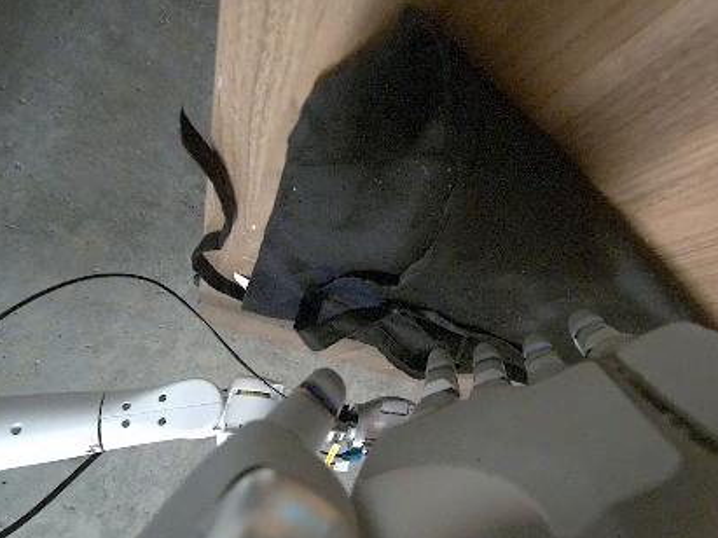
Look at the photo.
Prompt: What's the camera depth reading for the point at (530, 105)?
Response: 13.5 cm

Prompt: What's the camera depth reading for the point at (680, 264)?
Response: 18.7 cm

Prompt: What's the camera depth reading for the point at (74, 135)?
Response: 87.9 cm

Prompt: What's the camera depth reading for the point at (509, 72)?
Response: 12.7 cm

